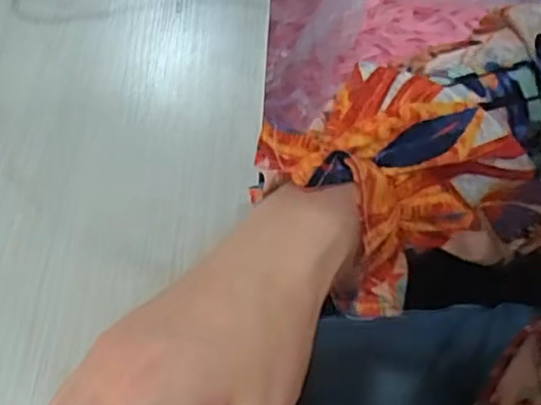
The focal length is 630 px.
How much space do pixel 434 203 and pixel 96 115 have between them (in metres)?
0.18

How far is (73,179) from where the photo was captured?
33.0 centimetres

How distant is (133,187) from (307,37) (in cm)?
62.9

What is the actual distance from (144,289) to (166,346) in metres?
0.08

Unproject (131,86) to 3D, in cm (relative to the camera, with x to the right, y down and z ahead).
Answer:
(-8.3, -6.9, 36.5)

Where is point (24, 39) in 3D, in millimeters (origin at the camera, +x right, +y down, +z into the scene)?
(-155, -103, 374)

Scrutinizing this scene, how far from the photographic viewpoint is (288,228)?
0.26 meters

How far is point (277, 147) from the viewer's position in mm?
294

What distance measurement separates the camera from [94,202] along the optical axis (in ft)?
1.06

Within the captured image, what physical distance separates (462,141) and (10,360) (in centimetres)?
22.2

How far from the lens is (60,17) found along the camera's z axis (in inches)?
15.23

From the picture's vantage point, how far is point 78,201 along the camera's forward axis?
32.3 cm

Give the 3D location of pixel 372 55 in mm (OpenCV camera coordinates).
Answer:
(138, -212, 927)

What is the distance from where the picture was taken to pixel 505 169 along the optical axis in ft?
1.02

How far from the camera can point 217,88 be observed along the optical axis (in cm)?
36.8

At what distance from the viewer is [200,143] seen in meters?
0.35

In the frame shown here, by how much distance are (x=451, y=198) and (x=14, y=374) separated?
20.9cm

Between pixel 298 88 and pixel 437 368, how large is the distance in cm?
49.6

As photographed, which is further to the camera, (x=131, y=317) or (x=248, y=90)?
(x=248, y=90)
